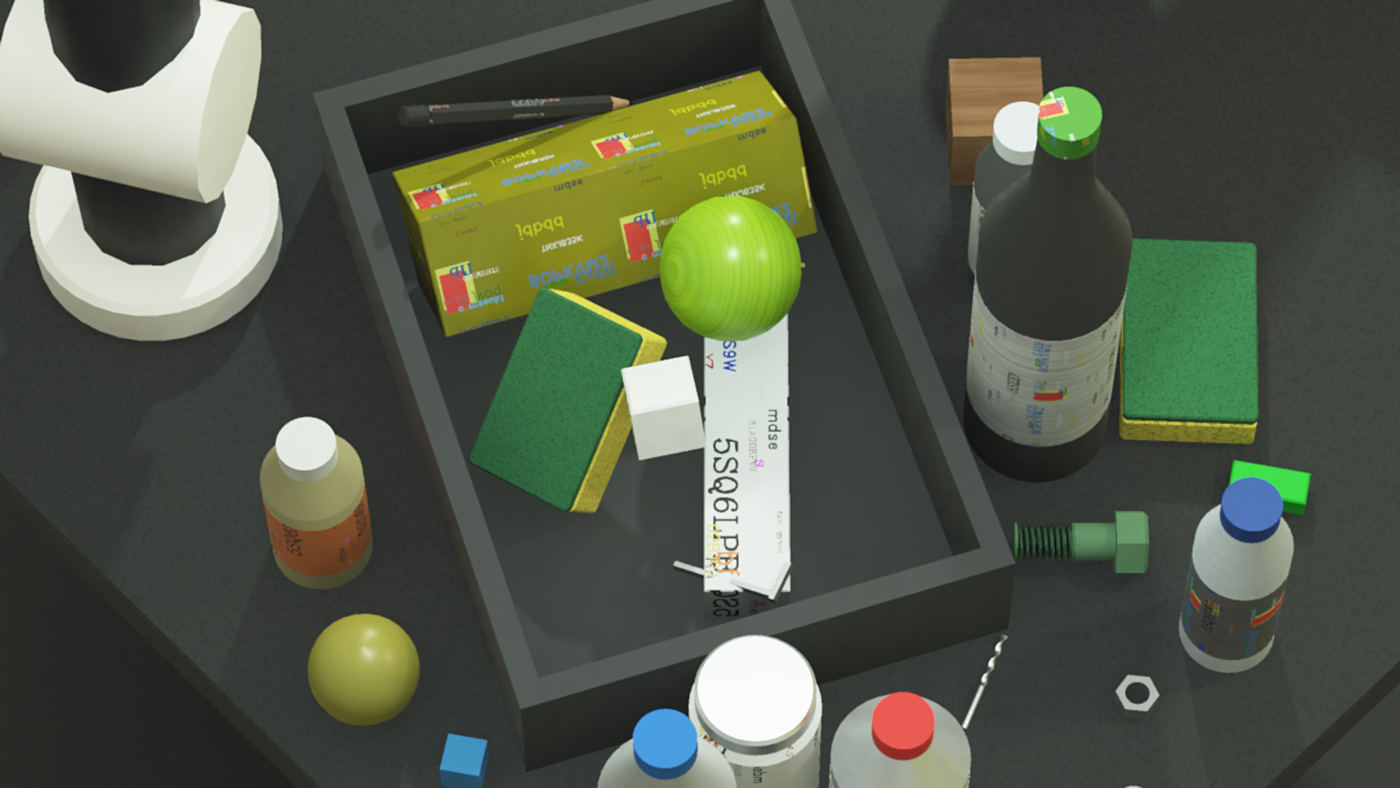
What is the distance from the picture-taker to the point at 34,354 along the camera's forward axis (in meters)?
2.518

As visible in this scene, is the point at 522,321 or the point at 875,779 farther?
the point at 522,321

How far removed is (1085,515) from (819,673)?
17.2 centimetres

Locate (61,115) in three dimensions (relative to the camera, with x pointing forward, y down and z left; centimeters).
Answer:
(237.7, -14.0, 32.2)

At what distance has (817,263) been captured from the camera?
2.538 m

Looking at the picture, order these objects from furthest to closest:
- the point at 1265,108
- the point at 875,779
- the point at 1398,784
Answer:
the point at 1398,784 → the point at 1265,108 → the point at 875,779

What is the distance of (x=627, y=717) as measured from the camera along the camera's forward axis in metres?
2.379

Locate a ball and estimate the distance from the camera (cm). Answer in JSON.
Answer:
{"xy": [363, 669], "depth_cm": 236.6}

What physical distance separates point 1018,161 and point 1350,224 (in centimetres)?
23.5

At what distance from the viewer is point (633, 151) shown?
2469 mm

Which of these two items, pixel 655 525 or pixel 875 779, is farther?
pixel 655 525

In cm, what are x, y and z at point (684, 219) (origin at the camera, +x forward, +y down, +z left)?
(243.9, -9.0, 0.8)

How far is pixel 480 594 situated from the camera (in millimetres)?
2370

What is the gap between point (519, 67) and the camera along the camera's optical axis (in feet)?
8.282

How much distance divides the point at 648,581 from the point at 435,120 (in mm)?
265

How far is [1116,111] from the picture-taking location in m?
2.587

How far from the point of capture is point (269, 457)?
239.1 cm

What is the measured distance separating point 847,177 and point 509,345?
0.665ft
